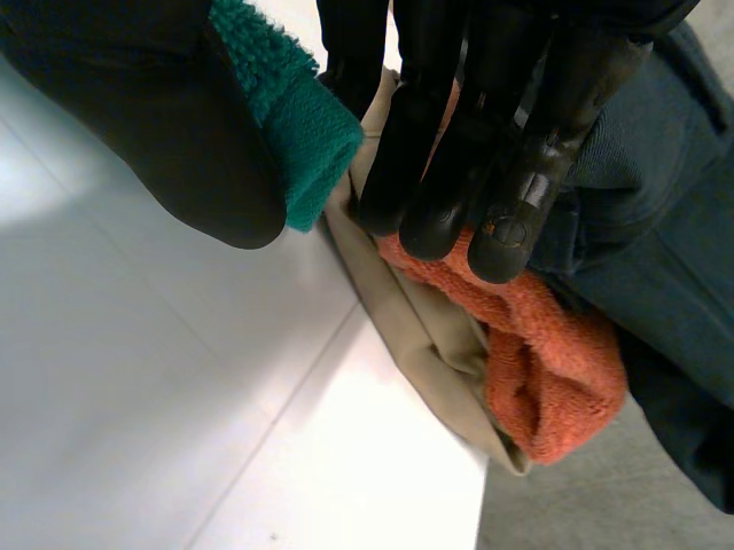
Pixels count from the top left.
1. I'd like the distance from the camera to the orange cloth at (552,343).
roughly 19.5 centimetres
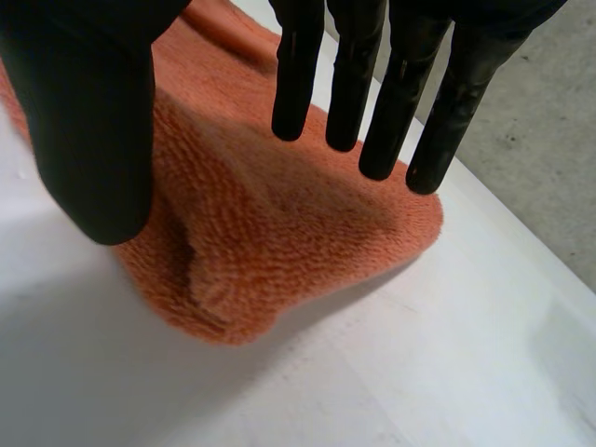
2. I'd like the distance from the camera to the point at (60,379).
roughly 9.9 centimetres
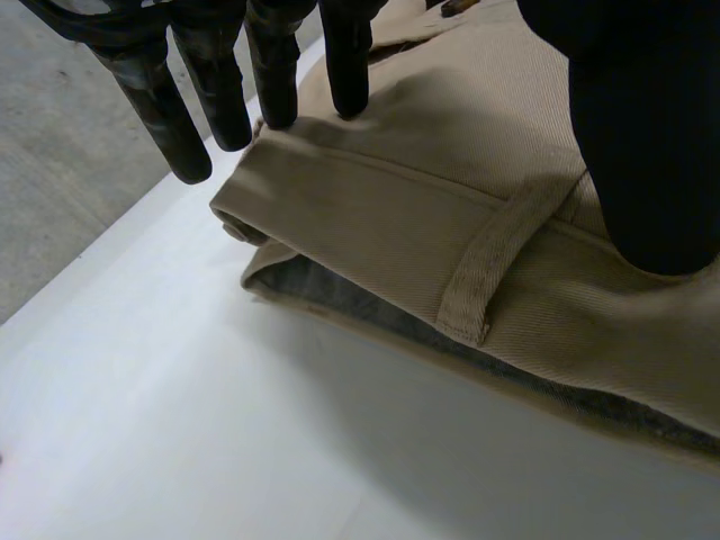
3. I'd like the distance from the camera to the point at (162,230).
roughly 37.9 centimetres
